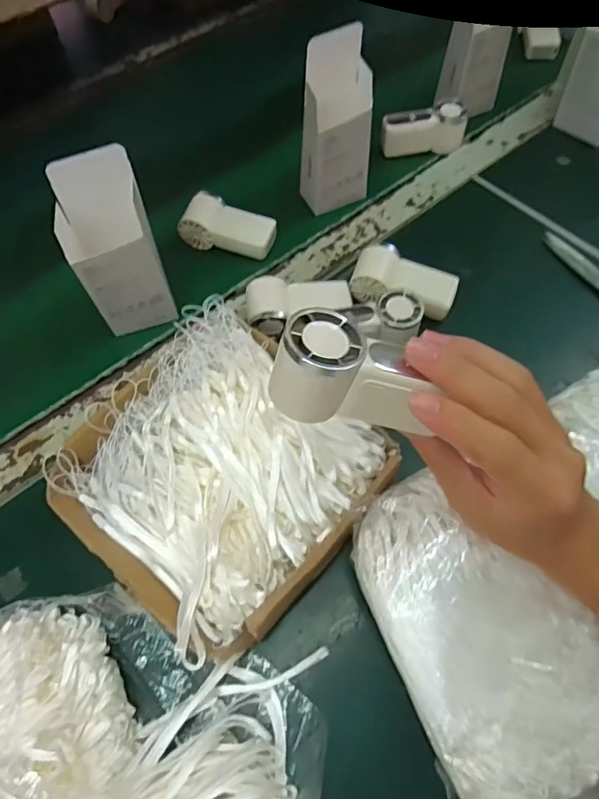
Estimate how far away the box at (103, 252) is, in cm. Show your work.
Opposite edges: (78, 153), (135, 332)
Real size ≈ 15.7 cm
Size in the image = √((135 - 78)² + (332 - 153)²) = 188 px
Focal length ≈ 520 px
Distance from the camera = focal length × real size / size in the image = 520 × 15.7 / 188 = 43.4 cm
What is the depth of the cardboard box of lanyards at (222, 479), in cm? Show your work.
Opposite edges: (382, 432), (182, 658)
Real size ≈ 22.4 cm
Size in the image = √((382 - 182)² + (658 - 432)²) = 302 px
Distance from the camera = focal length × real size / size in the image = 520 × 22.4 / 302 = 38.6 cm
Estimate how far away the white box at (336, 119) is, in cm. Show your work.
Opposite edges: (341, 26), (333, 211)
Real size ≈ 17.8 cm
Size in the image = √((341 - 333)² + (211 - 26)²) = 185 px
Distance from the camera = focal length × real size / size in the image = 520 × 17.8 / 185 = 50.0 cm
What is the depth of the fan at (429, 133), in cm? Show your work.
Opposite edges: (380, 132), (466, 127)
Real size ≈ 9.6 cm
Size in the image = √((466 - 380)² + (132 - 127)²) = 86 px
Distance from the camera = focal length × real size / size in the image = 520 × 9.6 / 86 = 58.0 cm
